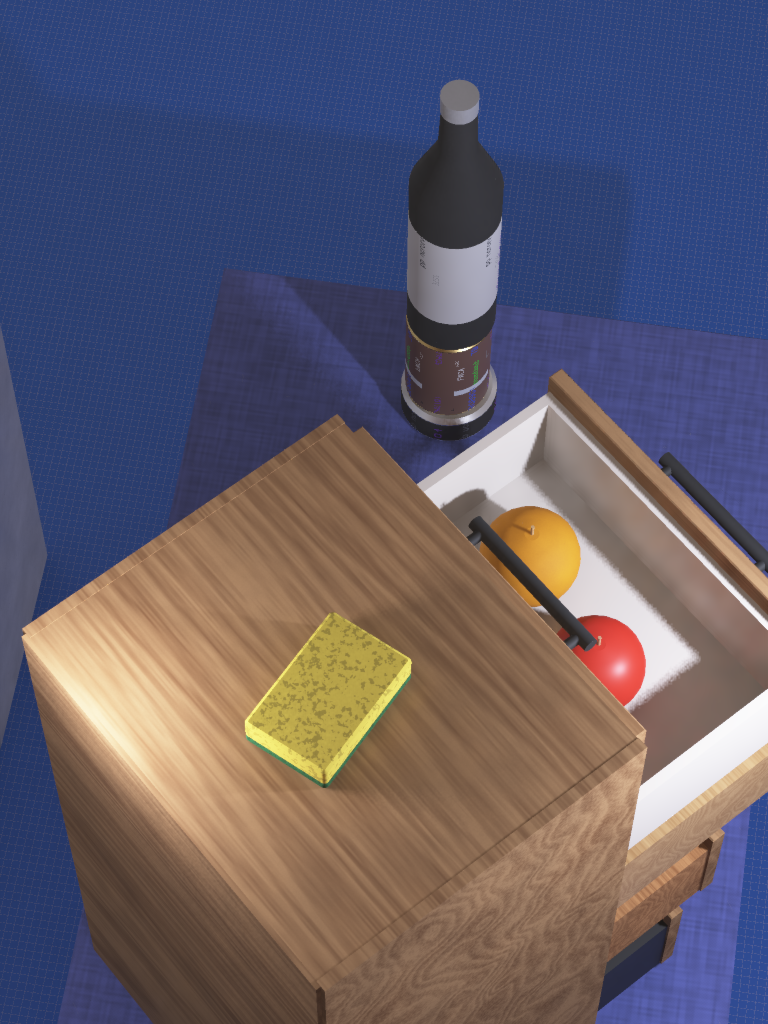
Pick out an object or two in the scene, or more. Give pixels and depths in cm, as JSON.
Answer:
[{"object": "bottle", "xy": [454, 229], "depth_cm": 233.5}]

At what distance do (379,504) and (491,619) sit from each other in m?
0.11

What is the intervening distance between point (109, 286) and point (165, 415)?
0.19 m

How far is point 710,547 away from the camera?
2073 mm

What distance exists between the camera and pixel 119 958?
2.30 meters

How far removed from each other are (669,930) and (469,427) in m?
0.52

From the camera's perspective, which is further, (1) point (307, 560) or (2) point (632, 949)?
(2) point (632, 949)

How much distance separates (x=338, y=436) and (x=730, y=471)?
0.71 metres

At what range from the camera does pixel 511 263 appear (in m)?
3.48

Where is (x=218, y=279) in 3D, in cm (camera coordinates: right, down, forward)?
(-19.5, -27.4, 346.5)

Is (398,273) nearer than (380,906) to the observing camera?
No

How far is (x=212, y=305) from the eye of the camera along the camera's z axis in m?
3.45

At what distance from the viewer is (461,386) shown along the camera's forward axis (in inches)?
100.13

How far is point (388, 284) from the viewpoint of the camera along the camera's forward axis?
3.46 m

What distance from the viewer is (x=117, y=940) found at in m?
2.26

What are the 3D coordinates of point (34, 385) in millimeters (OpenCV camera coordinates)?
(-403, -146, 3393)

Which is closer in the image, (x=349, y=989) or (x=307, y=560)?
(x=349, y=989)

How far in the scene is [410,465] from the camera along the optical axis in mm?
2602
